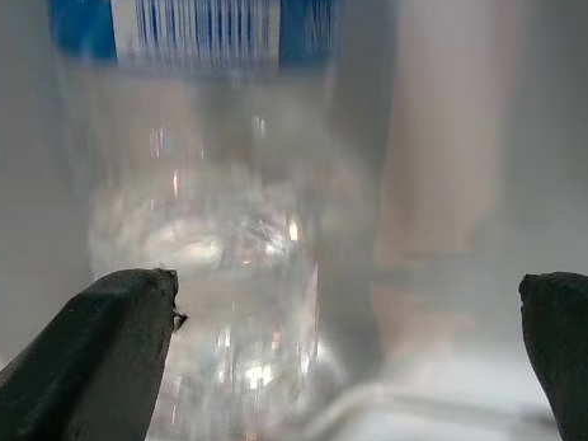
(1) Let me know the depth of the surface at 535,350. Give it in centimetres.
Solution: Around 9.5 centimetres.
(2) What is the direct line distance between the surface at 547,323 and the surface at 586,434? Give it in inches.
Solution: Around 0.7 inches.
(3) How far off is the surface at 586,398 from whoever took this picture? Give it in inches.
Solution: The camera is 3.0 inches from the surface at 586,398.
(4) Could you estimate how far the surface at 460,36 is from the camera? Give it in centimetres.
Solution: 12.3 centimetres or so.
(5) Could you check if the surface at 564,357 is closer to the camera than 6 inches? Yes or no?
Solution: Yes.
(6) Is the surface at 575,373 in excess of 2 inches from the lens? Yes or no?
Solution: Yes.
